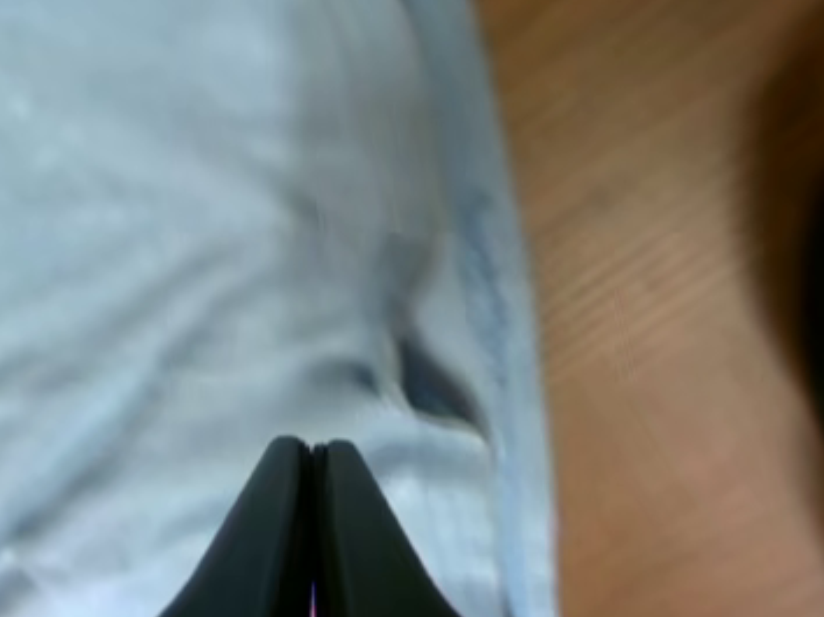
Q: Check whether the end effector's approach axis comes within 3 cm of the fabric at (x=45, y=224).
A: no
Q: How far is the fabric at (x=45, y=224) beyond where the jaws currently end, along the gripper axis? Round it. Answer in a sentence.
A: Moving straight along its axis, the tool tip reaches the level of the fabric at (x=45, y=224) after 9 cm.
